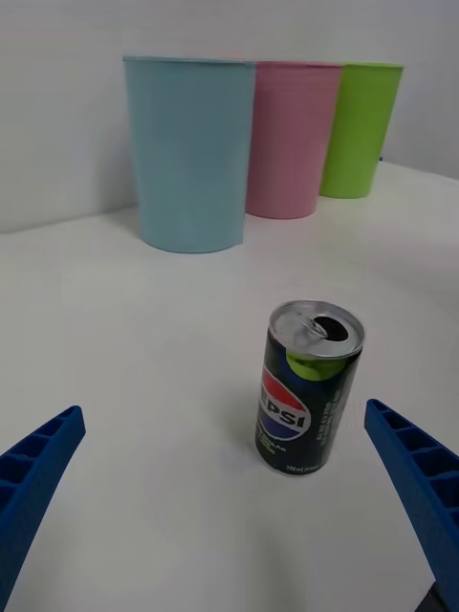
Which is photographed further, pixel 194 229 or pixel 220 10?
pixel 220 10

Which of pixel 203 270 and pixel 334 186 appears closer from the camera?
pixel 203 270

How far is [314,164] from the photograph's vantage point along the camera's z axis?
0.593 m

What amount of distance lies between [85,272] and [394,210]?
1.786 feet

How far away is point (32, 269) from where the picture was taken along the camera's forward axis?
18.18 inches

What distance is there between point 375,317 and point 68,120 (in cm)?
48.9

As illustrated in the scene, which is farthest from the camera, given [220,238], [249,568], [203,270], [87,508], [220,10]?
[220,10]

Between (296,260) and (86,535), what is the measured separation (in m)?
0.388

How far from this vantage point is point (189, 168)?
44.6 centimetres

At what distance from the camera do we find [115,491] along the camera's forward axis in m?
0.225

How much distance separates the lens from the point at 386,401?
291 mm

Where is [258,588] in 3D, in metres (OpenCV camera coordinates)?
(0.015, 0.140, 0.185)

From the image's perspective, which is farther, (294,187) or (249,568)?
(294,187)

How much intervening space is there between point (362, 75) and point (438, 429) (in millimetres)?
583

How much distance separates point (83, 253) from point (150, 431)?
319 mm

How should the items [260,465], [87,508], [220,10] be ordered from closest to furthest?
1. [87,508]
2. [260,465]
3. [220,10]

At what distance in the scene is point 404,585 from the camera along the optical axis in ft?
0.620

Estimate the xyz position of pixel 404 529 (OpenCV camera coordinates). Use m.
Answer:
(0.101, 0.126, 0.212)

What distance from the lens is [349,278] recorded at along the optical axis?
45.9 cm

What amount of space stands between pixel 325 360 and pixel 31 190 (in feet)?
1.724

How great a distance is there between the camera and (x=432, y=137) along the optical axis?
1.106 metres

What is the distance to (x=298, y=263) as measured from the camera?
1.619 ft

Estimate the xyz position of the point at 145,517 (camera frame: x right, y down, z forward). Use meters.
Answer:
(-0.047, 0.120, 0.213)
